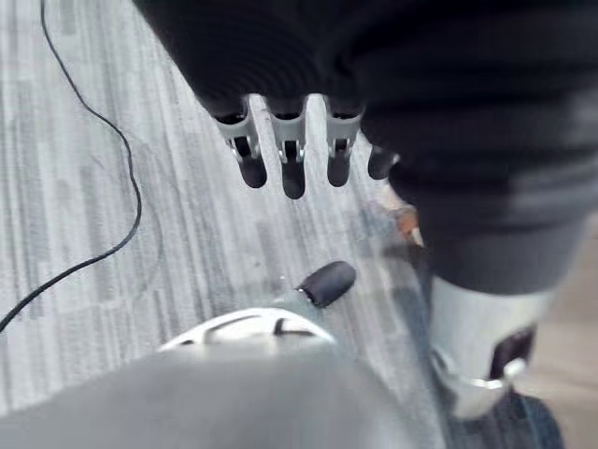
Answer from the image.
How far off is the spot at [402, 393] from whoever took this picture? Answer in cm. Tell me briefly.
The spot at [402, 393] has a depth from the camera of 56.7 centimetres.

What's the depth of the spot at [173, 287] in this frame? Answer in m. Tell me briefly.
The z-distance from the camera to the spot at [173, 287] is 0.560 metres.

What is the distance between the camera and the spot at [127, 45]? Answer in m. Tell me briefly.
The z-distance from the camera to the spot at [127, 45] is 0.661 metres.

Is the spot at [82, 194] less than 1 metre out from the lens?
yes

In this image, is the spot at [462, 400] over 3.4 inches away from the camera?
yes

